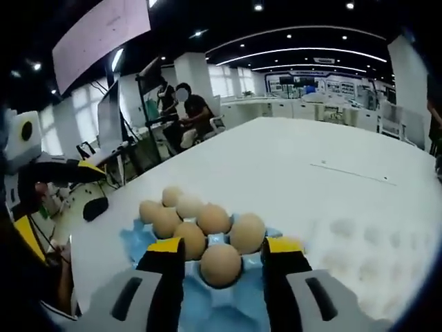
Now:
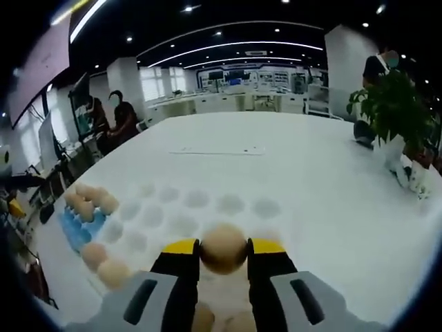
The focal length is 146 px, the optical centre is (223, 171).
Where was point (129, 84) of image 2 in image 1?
[198, 78]
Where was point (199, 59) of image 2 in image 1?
[268, 62]
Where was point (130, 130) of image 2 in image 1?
[203, 124]
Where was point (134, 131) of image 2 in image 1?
[208, 127]
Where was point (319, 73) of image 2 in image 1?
[383, 87]
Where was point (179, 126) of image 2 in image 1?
[287, 130]
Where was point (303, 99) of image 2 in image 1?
[377, 116]
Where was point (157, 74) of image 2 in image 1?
[225, 73]
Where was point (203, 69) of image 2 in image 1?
[271, 73]
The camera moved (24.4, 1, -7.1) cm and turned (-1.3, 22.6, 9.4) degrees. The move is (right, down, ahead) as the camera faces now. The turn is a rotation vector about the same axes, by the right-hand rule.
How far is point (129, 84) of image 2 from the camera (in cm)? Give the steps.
In image 1: (198, 78)
Lens distortion: too large to triangulate
Depth ~ 298.9 cm
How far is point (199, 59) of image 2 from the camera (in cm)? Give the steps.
In image 1: (268, 62)
Lens distortion: too large to triangulate
Depth ~ 506.9 cm
